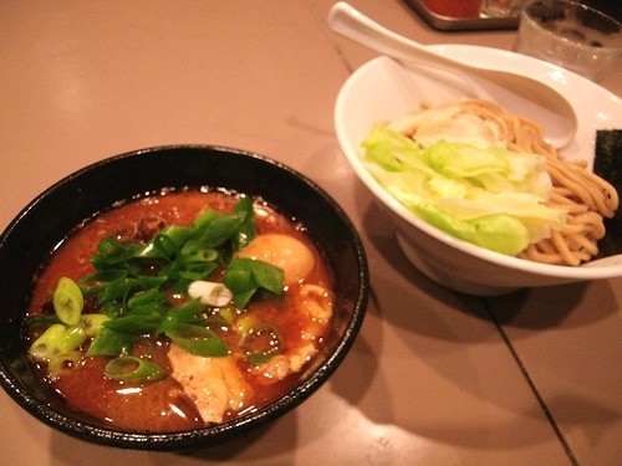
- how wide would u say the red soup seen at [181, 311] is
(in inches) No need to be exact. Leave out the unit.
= 6
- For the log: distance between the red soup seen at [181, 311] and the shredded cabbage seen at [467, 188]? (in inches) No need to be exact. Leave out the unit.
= 6
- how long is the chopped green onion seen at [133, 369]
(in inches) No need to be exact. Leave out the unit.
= 1
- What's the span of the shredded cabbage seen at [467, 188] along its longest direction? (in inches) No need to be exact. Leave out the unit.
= 4
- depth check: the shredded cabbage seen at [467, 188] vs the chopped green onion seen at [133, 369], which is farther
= shredded cabbage
